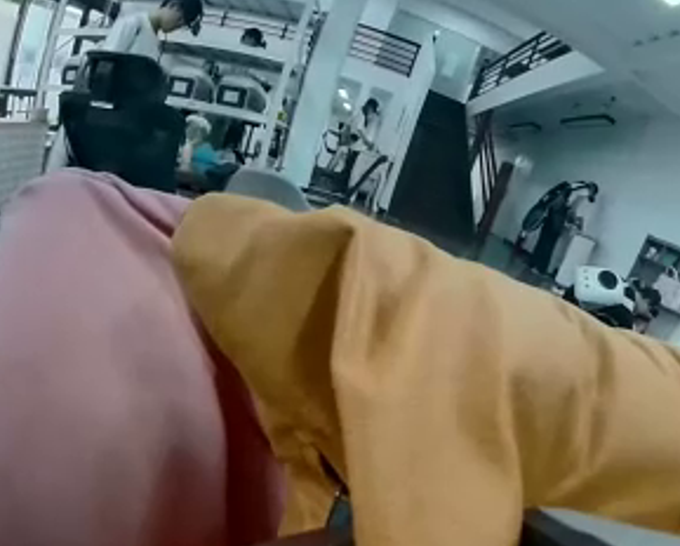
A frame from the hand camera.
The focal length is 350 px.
> How much distance separates the camera from pixel (657, 274) (cm)?
Roughly 265 centimeters
> Pixel (674, 118) and pixel (561, 137): which is further from the camera?
Pixel (561, 137)
> Could you estimate how far pixel (297, 97) is from the camera (cm)?
Roughly 290 centimeters
> In three-dimensional space, how far apart are pixel (601, 132) and pixel (561, 137) (cm)?
Roughly 94 centimeters
> Answer this for the image: pixel (231, 114) closer to the camera than pixel (601, 132)?
Yes
> what depth is pixel (678, 264) at
I need it in cm.
Roughly 242 centimeters
